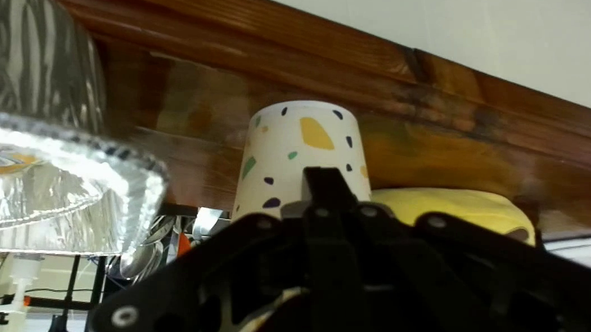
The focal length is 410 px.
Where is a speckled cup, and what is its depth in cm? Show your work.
Location: (303, 135)
Opposite edges: (241, 167), (361, 145)
Size in the image = sqrt((361 - 241)^2 + (167 - 145)^2) = 122 px
Real size: about 5.9 cm
Depth = focal length * real size / size in the image = 410 * 5.9 / 122 = 19.8 cm
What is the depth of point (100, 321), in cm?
8.2
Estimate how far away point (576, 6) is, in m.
0.453
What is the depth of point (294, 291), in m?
0.127
